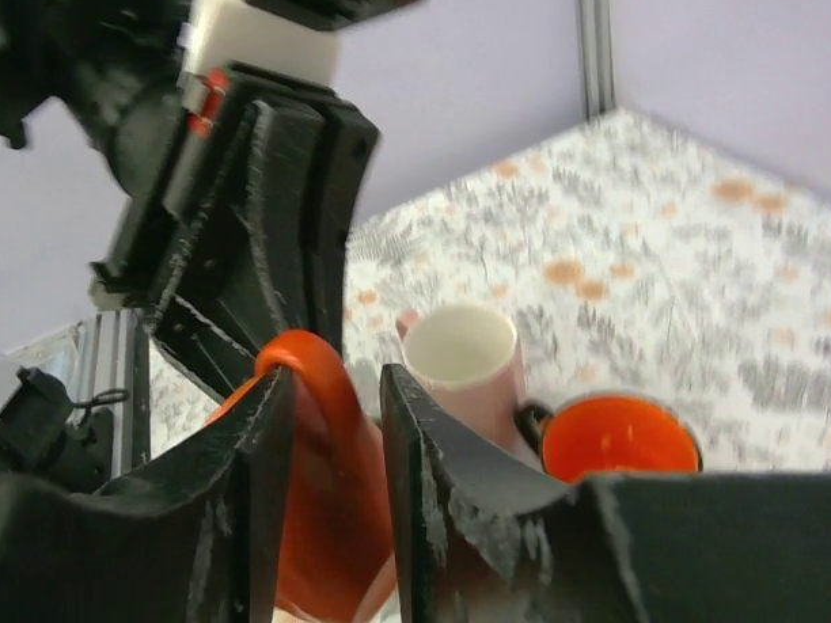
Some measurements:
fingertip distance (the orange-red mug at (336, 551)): 42 mm
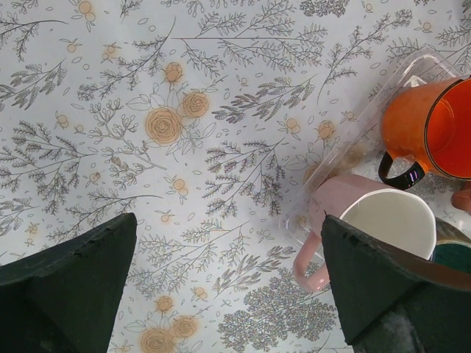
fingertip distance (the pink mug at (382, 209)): 207 mm
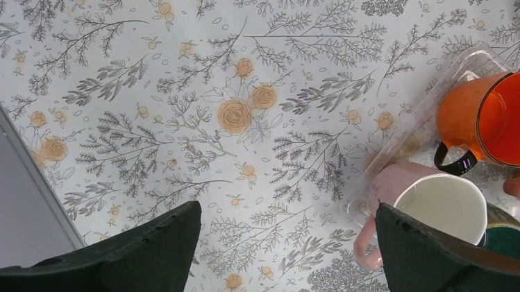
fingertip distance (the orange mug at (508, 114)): 314 mm
